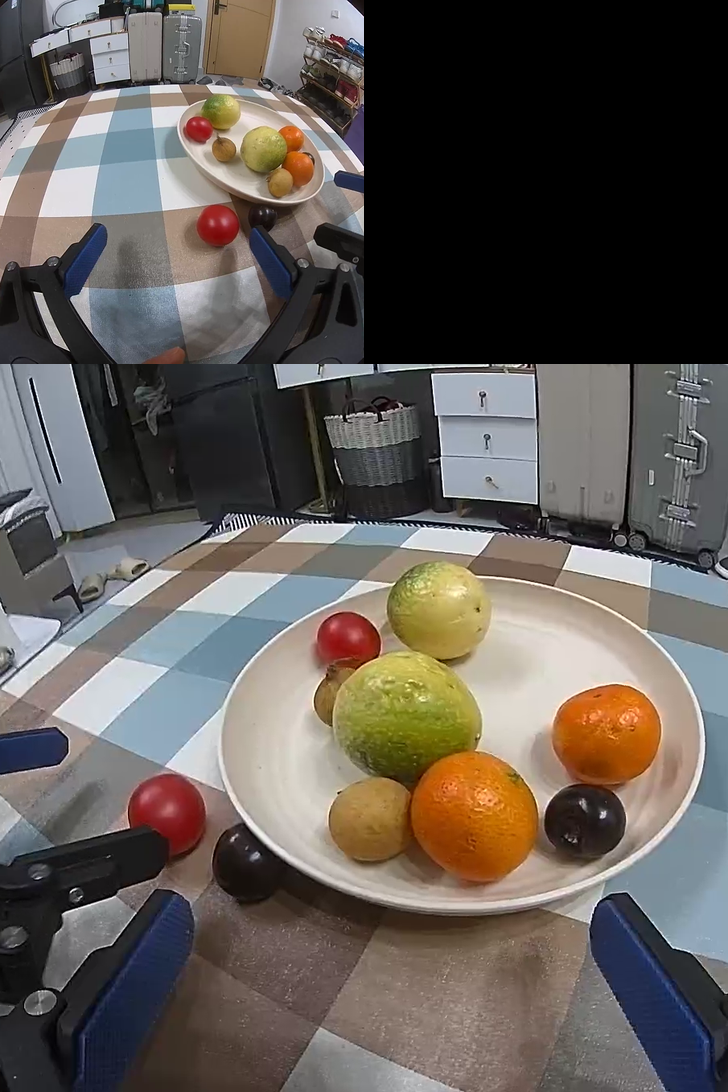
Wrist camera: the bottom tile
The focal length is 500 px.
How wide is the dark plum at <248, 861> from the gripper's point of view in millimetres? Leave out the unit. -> 26
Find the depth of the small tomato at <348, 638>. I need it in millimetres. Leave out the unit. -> 228
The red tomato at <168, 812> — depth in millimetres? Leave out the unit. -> 166
